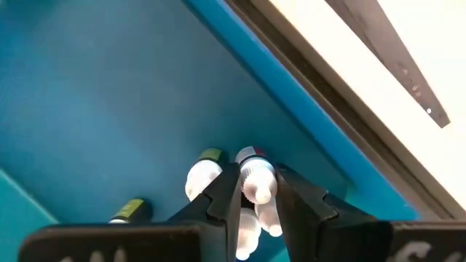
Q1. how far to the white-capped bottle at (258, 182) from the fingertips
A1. about 0.6 inches

